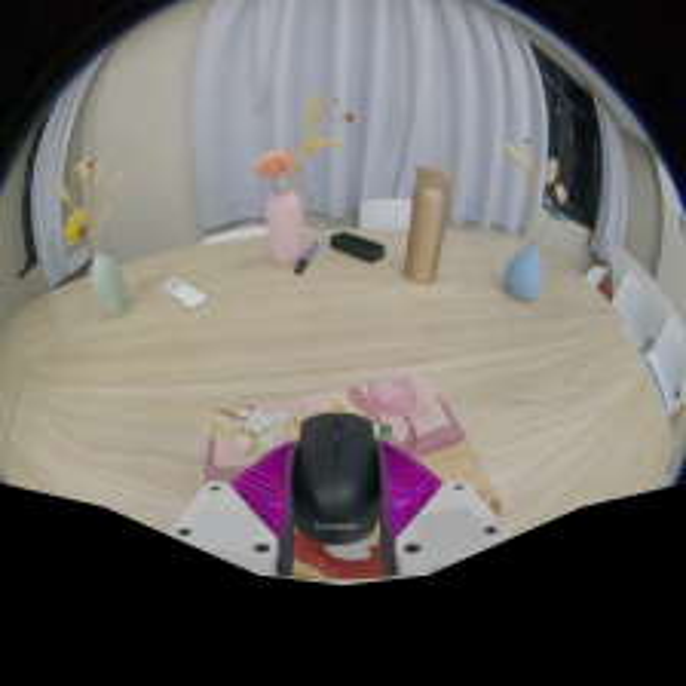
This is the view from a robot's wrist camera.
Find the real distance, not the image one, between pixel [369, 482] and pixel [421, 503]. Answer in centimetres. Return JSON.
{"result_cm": 3.7}

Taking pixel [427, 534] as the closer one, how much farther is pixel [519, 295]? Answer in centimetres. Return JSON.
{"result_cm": 38.0}

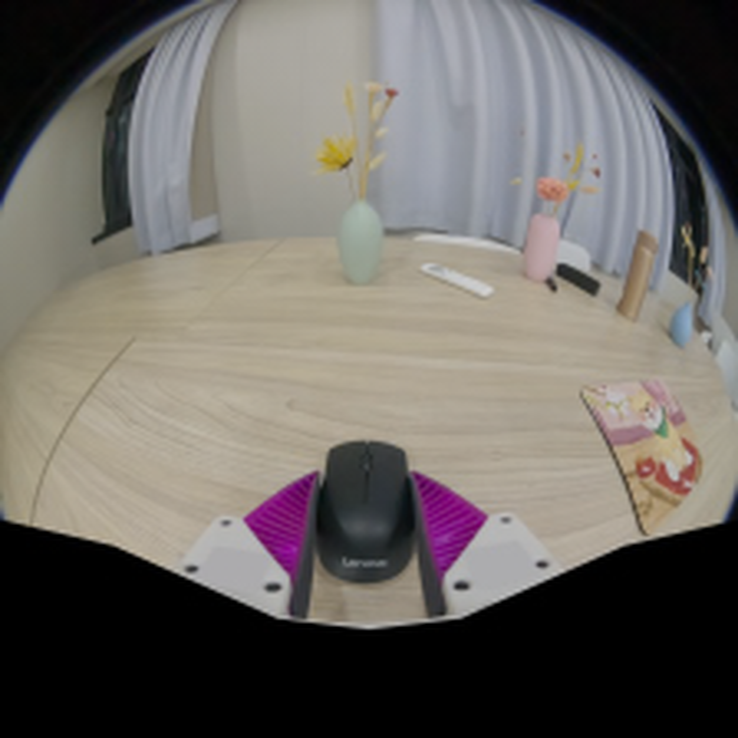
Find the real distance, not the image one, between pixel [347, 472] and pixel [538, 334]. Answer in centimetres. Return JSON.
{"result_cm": 35.1}

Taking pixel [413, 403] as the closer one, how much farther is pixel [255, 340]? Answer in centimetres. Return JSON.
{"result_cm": 7.5}

